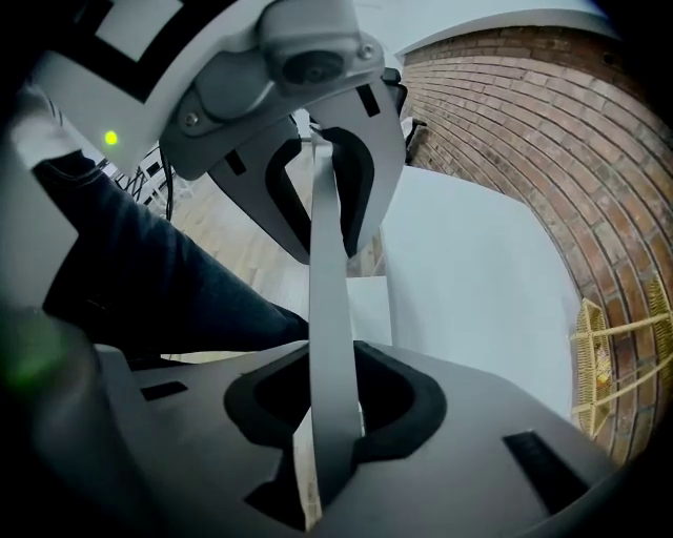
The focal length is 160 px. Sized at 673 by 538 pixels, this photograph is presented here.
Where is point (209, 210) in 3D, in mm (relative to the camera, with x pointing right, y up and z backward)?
(-1247, 550, -1273)

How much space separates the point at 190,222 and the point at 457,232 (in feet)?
6.28

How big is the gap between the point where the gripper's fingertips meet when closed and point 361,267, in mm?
943

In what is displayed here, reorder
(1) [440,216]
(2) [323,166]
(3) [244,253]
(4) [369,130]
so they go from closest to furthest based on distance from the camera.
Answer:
(4) [369,130]
(2) [323,166]
(1) [440,216]
(3) [244,253]

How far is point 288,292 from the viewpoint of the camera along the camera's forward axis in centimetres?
92.3

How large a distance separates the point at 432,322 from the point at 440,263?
0.08 metres

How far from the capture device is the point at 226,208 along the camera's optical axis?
1288mm

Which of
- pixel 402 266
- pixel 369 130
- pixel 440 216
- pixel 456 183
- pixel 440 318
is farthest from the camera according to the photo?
pixel 456 183

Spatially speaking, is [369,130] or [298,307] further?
[298,307]

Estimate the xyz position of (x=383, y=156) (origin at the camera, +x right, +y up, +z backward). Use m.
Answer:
(0.024, 0.059, -0.074)

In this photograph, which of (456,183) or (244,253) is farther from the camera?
(244,253)

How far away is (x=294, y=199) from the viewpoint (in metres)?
0.10

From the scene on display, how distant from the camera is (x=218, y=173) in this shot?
63mm

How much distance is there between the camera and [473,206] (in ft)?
0.87

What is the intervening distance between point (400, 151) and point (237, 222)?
1468 mm

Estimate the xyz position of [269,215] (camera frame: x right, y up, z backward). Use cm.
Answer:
(-4.2, 3.2, -9.2)

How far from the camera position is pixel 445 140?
29.35 inches

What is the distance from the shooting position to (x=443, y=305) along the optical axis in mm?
158

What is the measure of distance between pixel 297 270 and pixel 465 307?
3.079 ft

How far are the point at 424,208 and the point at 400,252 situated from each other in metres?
0.12

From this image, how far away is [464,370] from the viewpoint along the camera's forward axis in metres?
0.05

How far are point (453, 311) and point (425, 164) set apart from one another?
133.9 cm

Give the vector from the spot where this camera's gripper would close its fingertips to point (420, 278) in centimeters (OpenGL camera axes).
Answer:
(10.3, 3.9, -6.8)

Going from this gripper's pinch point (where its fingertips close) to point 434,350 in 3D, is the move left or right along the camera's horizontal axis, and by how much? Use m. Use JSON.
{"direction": "right", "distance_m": 0.109}

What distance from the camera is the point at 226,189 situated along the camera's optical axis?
0.07m

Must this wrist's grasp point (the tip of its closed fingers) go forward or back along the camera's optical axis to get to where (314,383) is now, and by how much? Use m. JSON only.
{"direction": "back", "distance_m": 0.047}
